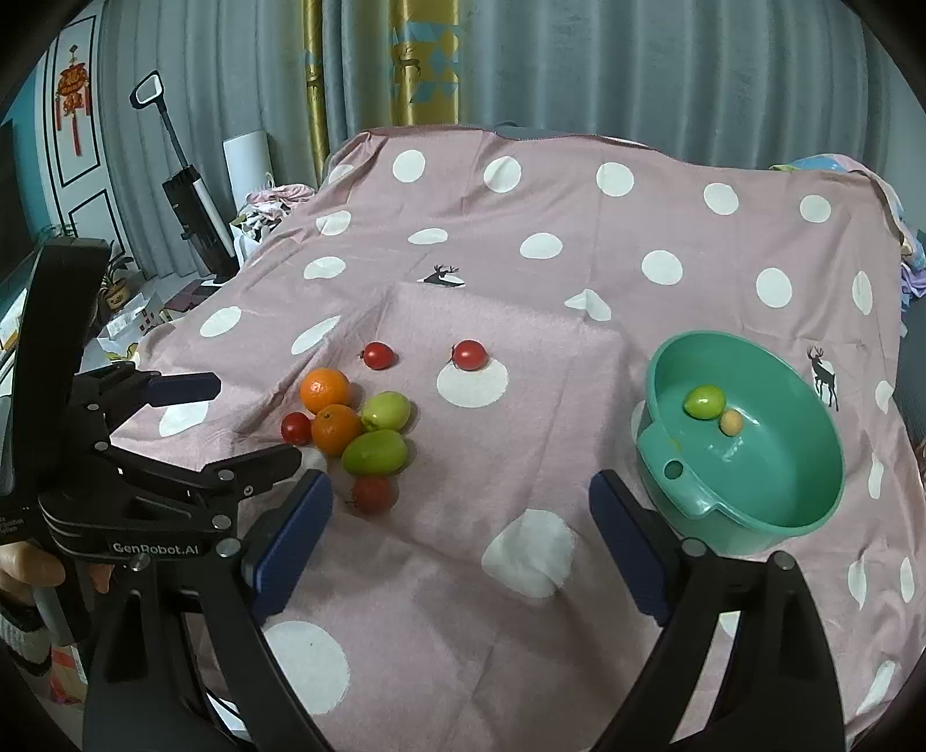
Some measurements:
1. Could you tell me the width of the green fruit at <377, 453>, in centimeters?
3.3 cm
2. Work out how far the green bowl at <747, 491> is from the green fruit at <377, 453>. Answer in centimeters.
32.1 cm
